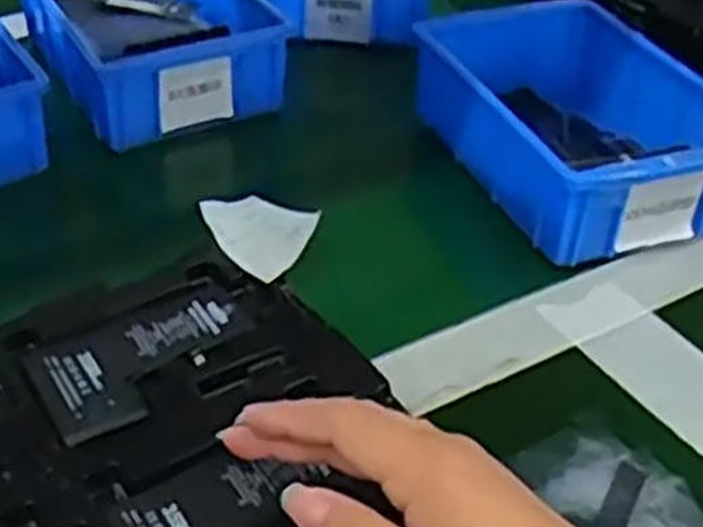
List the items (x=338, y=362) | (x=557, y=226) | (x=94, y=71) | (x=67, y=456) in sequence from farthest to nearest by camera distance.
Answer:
(x=94, y=71)
(x=557, y=226)
(x=338, y=362)
(x=67, y=456)

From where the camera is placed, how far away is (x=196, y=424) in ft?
1.414

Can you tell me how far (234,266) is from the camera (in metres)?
0.510

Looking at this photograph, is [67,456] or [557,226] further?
[557,226]

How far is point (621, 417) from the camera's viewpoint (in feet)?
1.528

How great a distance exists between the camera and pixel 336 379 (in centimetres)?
45.1

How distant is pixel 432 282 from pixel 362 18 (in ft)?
0.685

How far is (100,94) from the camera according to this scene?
60.9cm

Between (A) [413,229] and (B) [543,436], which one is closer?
(B) [543,436]

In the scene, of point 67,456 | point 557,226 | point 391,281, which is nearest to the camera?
point 67,456

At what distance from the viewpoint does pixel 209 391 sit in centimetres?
44.9

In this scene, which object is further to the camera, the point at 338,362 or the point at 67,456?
the point at 338,362

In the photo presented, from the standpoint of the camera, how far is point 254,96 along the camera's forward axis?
657 mm

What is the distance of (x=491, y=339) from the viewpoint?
1.646ft

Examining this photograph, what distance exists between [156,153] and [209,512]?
304 mm

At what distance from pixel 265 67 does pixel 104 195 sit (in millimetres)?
131

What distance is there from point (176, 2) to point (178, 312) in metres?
0.321

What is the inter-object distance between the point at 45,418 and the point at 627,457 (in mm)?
248

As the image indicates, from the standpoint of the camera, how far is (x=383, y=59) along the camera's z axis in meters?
0.756

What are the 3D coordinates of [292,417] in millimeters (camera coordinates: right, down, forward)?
(-21, 54, 365)

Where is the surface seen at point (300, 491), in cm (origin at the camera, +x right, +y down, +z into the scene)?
(-1.7, 7.7, 34.9)

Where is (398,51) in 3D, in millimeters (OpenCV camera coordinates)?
(35, -156, 754)

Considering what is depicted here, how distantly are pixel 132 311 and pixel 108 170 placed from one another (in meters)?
0.178
